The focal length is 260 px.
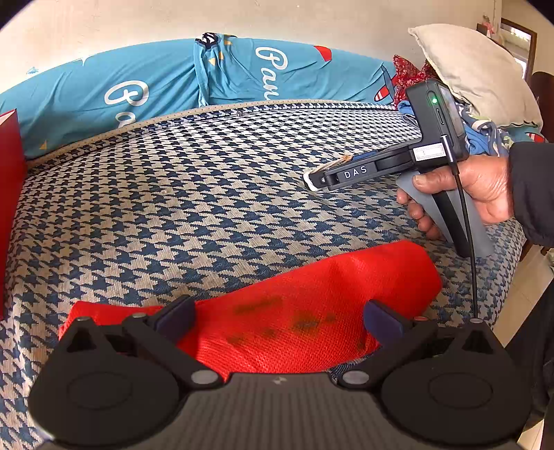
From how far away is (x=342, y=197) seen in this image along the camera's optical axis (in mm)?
281

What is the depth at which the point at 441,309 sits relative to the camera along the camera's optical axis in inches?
6.87

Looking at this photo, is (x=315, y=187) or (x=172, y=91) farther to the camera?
(x=172, y=91)

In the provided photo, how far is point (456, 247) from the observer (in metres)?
0.221

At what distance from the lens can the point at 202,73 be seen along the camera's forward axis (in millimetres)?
399

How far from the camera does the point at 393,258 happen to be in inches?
6.35

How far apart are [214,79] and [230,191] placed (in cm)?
31.2

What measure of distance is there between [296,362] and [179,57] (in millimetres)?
516

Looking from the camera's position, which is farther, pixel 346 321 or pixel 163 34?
pixel 163 34

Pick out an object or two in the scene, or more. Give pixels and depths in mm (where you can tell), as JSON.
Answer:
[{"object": "beige pillow", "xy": [478, 73]}, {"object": "houndstooth mattress", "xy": [208, 190], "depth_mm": 266}, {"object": "red shopping bag", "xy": [305, 312], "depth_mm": 137}, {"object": "floor", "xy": [519, 294]}]

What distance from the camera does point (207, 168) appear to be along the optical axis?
0.296 m

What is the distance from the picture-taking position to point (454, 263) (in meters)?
0.212

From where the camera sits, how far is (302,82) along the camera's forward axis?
53.3 centimetres

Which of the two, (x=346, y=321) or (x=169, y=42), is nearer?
(x=346, y=321)

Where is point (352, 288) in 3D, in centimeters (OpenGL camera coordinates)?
(4.5, -2.9, -15.2)

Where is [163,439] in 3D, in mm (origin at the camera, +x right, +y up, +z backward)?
(-23, -40, -36)

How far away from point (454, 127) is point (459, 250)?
0.125 m

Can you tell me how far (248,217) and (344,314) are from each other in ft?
0.448
